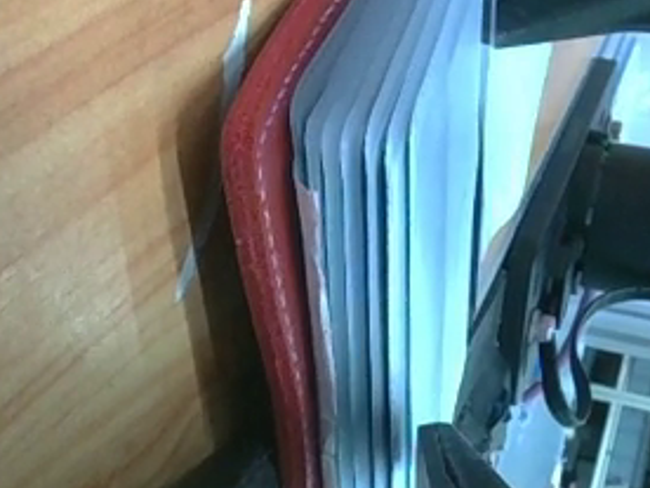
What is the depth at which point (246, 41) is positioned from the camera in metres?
0.12

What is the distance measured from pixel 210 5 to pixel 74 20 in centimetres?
2.4

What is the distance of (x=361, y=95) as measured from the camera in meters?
0.12

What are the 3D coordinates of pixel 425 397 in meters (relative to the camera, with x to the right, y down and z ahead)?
(0.014, 0.022, 0.142)

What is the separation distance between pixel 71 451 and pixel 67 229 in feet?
0.07

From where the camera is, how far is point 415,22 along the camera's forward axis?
13.1cm

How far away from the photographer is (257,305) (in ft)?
0.39

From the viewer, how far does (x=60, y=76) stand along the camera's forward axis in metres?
0.08

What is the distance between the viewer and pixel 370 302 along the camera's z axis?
12.3cm

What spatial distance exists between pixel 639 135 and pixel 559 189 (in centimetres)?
39.0

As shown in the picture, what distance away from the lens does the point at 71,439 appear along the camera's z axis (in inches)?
3.77

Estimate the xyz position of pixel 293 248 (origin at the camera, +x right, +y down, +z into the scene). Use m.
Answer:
(-0.004, 0.001, 0.118)

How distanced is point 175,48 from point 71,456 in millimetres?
41

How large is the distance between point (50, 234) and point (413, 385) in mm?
63

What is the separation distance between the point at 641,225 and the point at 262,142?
0.32 m

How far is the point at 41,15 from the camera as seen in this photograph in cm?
8.0

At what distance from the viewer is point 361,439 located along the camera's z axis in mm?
135

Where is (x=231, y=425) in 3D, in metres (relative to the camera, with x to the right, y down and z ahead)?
(-0.012, 0.024, 0.134)
